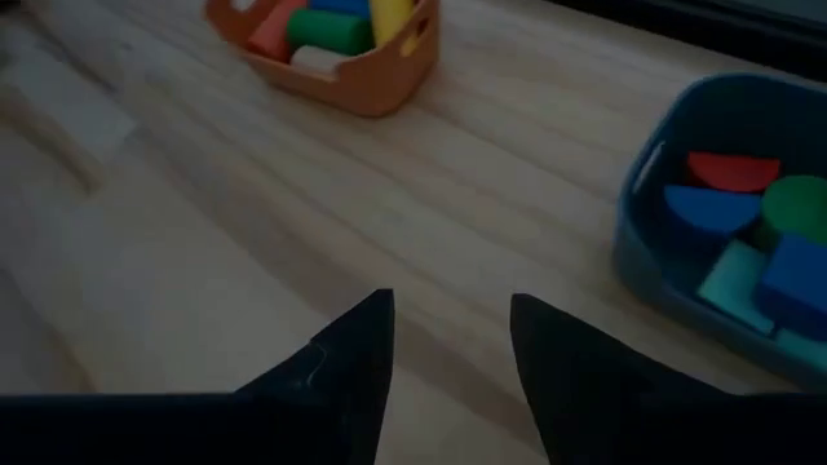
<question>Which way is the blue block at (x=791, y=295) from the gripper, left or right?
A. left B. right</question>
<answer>B</answer>
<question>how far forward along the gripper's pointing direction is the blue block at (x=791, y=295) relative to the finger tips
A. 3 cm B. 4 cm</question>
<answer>B</answer>
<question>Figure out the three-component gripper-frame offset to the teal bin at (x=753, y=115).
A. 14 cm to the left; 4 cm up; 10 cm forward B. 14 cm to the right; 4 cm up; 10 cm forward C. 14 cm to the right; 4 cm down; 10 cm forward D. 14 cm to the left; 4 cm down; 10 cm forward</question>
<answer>B</answer>
